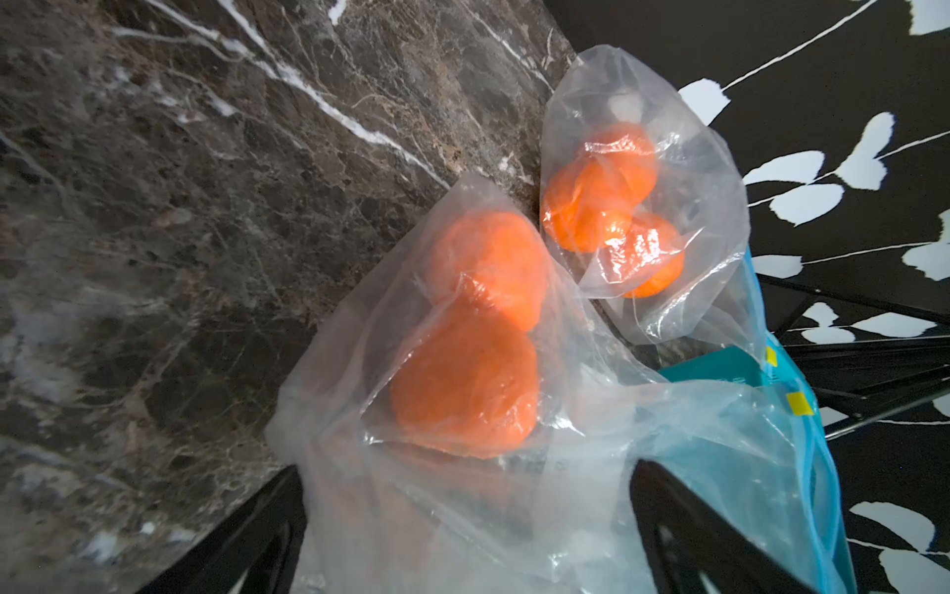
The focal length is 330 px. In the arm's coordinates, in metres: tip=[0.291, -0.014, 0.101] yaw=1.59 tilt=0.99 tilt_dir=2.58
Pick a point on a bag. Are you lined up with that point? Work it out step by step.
Bag: at (644, 209)
Spot straight below the gripper: (349, 446)
Gap right in the picture ≈ 0.191 m
Gap up in the picture ≈ 0.153 m
Picture right, in the arm's axes = (cos(yaw), sin(yaw)) = (cos(1.59), sin(1.59)) = (-0.019, 1.000)
Picture up, in the arm's axes = (-sin(yaw), cos(yaw)) = (-1.000, -0.019)
Move = gap right × picture right + gap up × picture up = 0.191 × (-0.019, 1.000) + 0.153 × (-1.000, -0.019) = (-0.157, 0.188) m
Target = tip + move = (0.291, -0.014) + (-0.157, 0.188) = (0.134, 0.174) m
Length of the move = √((-0.157)² + 0.188²) = 0.245 m
Lined up (within 0.02 m)? 0.245 ≥ 0.02, so no
